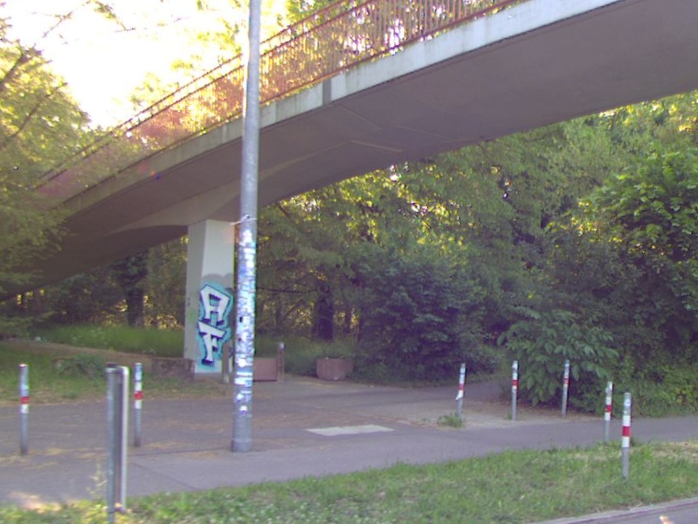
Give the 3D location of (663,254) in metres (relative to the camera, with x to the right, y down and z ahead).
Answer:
(6.26, -0.13, 16.30)

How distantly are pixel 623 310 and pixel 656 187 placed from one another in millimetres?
2743

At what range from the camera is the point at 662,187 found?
17.3 metres

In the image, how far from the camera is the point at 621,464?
888 centimetres

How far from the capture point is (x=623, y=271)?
16.7m

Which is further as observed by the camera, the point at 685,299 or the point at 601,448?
the point at 685,299

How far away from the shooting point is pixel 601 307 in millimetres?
16091

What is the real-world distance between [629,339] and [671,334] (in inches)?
50.1

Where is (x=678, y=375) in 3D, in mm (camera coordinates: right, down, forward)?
(6574, 2074, 16187)

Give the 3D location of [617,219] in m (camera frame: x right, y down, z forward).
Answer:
(5.72, -0.82, 17.42)

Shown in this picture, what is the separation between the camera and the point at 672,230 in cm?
1734

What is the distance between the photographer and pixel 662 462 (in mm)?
9561

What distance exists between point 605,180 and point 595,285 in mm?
5946

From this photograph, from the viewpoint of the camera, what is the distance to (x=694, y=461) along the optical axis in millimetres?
9584

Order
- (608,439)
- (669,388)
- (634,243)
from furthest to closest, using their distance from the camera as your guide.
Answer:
(634,243) > (669,388) > (608,439)

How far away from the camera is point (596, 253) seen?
1620 cm

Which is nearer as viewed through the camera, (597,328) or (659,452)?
(659,452)

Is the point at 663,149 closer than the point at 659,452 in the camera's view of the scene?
No

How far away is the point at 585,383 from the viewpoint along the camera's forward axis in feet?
51.9

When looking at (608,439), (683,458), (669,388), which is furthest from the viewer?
(669,388)

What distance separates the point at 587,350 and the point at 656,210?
3.46 metres

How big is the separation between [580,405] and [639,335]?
1758 mm

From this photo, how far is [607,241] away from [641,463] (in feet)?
24.6
